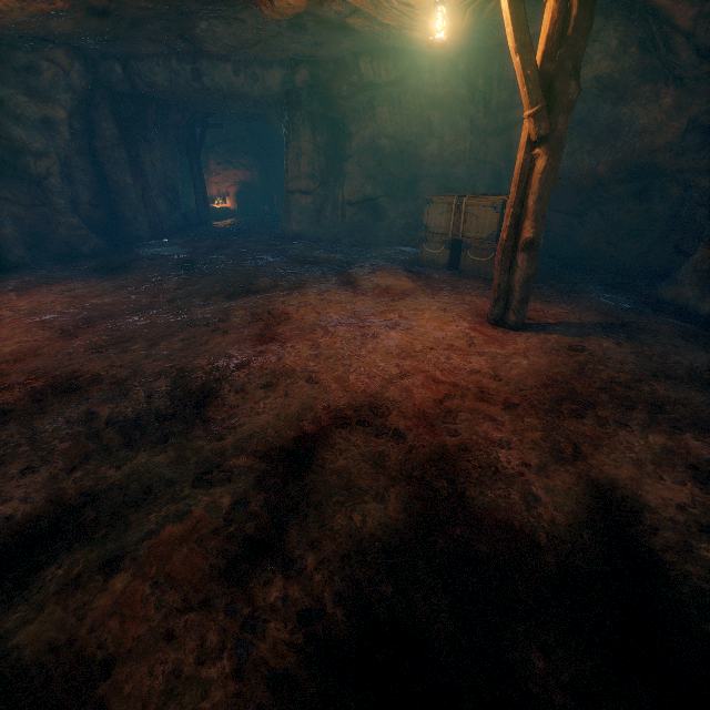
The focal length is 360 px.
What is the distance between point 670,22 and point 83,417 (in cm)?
1096

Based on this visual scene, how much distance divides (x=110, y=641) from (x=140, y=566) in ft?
1.25

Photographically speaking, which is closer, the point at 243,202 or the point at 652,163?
the point at 652,163

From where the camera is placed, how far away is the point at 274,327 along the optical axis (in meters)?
5.38

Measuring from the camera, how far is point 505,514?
2535mm

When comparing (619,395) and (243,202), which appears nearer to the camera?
(619,395)

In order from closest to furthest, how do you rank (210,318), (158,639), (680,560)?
(158,639) → (680,560) → (210,318)

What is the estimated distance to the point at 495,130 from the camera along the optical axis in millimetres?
10445

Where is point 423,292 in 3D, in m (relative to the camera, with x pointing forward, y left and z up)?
(7.29, -1.40, 1.29)

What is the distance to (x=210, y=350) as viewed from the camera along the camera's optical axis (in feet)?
15.3

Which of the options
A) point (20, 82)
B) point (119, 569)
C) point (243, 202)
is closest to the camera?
point (119, 569)

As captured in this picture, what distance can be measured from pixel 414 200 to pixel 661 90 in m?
6.60

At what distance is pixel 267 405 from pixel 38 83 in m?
11.8

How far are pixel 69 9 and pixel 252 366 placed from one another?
24.1 ft

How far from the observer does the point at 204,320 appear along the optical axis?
5.39 meters

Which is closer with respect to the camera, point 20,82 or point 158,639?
point 158,639

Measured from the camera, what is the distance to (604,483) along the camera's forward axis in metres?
2.80

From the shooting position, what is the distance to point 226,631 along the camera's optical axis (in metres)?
1.77

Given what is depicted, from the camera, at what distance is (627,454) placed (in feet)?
9.93

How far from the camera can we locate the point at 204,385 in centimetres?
399

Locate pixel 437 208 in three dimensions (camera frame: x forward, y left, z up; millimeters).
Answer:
(8641, -2012, 3578)

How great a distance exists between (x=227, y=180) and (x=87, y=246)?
1240cm

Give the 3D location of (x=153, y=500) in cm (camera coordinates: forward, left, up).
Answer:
(253, 144, -104)
